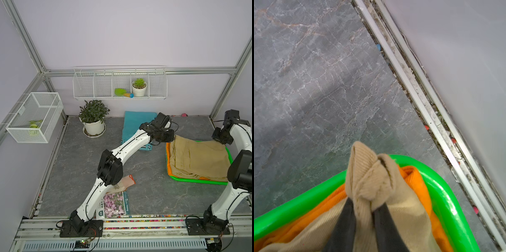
Prompt: What's the approach distance from the fingertips to the bright green shallow plastic basket seen at (443, 196)?
Response: about 1.9 centimetres

Prompt: Left or right: where is the bright green shallow plastic basket seen at (443, 196) relative to the jaws?
Response: right

